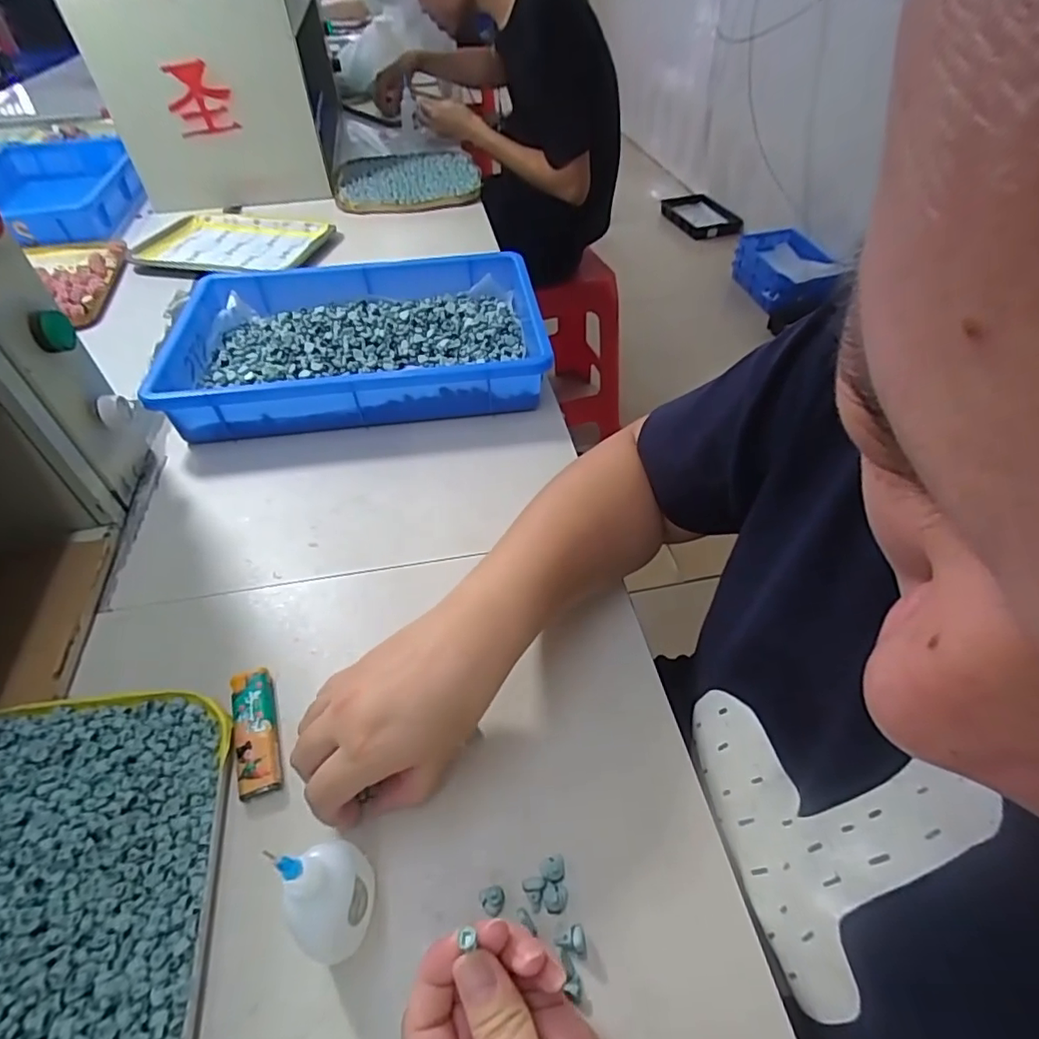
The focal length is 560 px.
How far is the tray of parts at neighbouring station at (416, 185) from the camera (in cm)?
99.1
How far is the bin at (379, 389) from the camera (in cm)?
59.1
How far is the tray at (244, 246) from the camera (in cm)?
82.2
